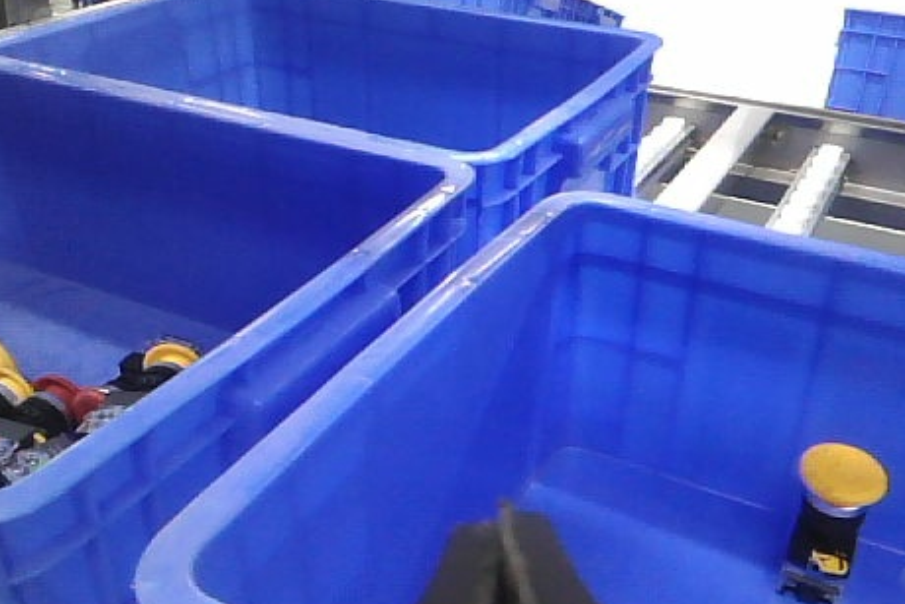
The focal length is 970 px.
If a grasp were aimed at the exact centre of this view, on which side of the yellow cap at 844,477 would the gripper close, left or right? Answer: left
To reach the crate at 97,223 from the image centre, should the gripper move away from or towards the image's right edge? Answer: away from
